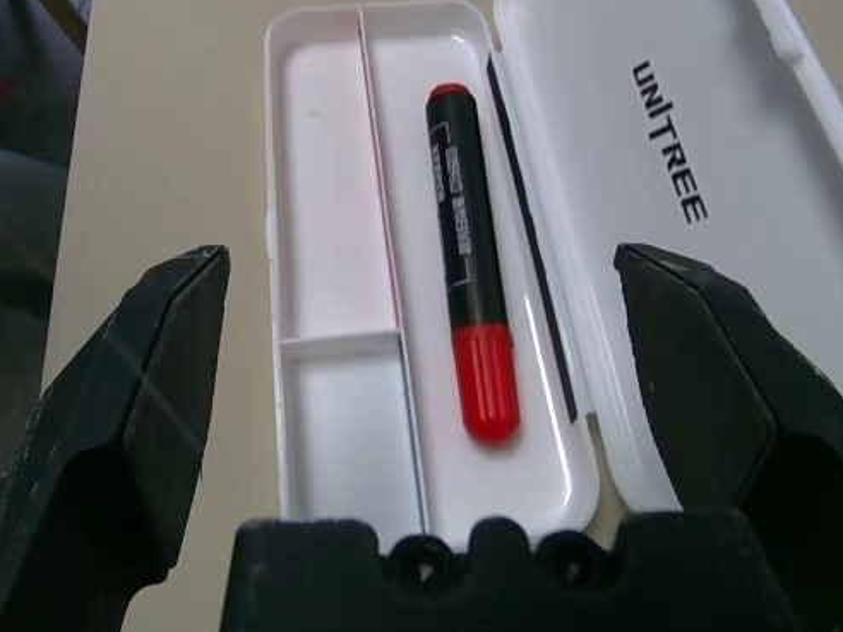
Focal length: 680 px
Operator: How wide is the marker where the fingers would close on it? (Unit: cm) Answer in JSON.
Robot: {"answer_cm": 1.6}
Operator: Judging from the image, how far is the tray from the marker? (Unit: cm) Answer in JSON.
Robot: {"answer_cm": 6.8}
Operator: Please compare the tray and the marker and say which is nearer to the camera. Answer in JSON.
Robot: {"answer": "marker"}
